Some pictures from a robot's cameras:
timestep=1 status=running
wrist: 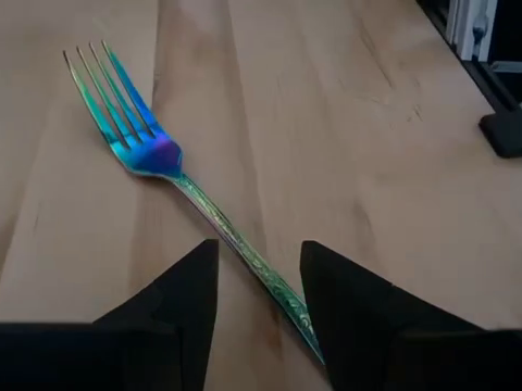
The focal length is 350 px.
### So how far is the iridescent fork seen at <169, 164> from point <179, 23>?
106 millimeters

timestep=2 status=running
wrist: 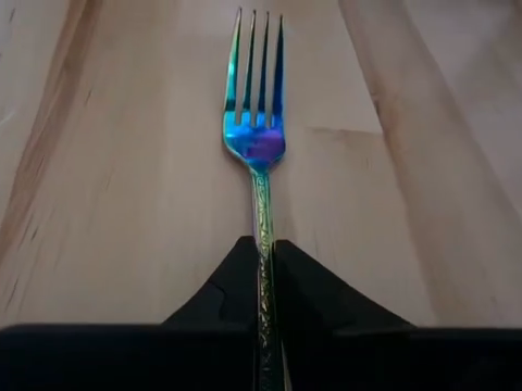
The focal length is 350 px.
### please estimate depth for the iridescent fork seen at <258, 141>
119 millimeters

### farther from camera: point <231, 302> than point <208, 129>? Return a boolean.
False

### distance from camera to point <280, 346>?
92 millimeters

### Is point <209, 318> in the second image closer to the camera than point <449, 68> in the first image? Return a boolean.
True

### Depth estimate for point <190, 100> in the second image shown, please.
133 millimeters

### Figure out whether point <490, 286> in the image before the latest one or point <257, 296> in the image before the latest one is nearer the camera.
Point <257, 296> in the image before the latest one

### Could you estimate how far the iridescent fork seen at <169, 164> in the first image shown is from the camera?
136 millimeters

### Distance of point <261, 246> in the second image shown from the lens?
108 millimeters

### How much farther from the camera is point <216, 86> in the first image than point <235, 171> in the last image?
53 millimeters

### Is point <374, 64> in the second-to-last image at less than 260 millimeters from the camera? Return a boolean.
True

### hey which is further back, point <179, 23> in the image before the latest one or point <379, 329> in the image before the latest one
Point <179, 23> in the image before the latest one

